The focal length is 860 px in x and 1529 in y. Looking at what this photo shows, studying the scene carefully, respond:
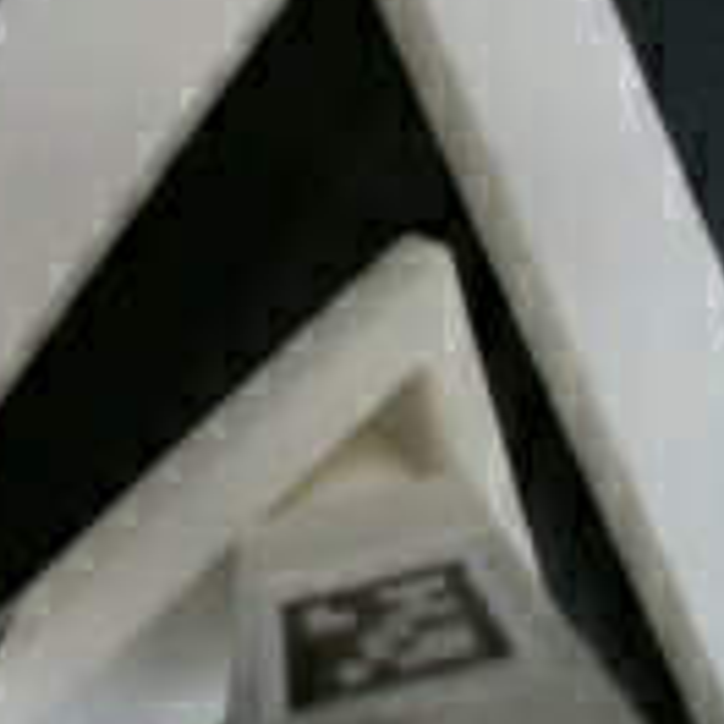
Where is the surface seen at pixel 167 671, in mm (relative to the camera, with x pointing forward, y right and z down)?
(127, -28, 25)

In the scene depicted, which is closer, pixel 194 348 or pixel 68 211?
pixel 68 211

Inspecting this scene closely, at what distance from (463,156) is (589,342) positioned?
0.024 meters

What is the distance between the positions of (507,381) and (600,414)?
2.5 centimetres

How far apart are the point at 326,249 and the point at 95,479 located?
42 mm

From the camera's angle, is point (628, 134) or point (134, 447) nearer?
point (628, 134)

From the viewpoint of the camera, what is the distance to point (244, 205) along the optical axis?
13.7 cm

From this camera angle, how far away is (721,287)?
0.388 feet

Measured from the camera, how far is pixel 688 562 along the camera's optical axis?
0.122 metres

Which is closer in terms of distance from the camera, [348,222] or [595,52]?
[595,52]

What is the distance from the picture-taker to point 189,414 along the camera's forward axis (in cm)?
13.8

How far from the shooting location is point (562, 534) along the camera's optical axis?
0.480 feet

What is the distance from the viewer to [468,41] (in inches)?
4.42

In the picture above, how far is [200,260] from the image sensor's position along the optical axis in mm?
137

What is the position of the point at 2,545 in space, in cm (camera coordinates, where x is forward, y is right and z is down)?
(13.6, -5.6, 1.6)

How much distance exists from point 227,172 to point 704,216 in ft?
0.263

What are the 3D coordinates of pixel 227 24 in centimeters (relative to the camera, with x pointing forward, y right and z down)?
(10.8, -1.7, -2.4)

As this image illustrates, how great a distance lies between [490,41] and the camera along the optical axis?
113 mm

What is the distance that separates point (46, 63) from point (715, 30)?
106 millimetres

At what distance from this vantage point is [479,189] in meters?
0.127

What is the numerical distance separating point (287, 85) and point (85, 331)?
0.038 m
